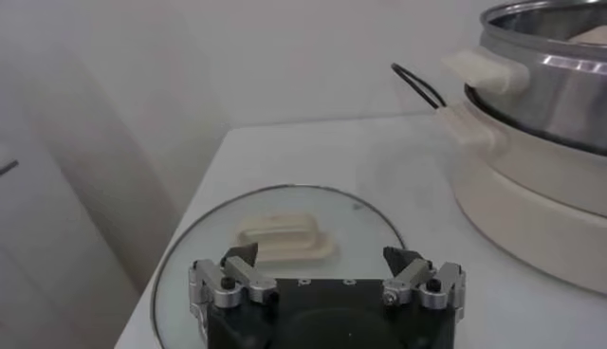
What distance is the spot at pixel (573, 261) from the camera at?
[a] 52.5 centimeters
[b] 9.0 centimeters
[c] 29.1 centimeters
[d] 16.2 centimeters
c
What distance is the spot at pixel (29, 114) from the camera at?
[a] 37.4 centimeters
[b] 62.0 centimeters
b
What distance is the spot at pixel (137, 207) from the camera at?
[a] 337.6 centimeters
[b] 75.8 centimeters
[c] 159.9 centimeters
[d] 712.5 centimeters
b
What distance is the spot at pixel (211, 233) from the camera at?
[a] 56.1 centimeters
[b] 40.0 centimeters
b
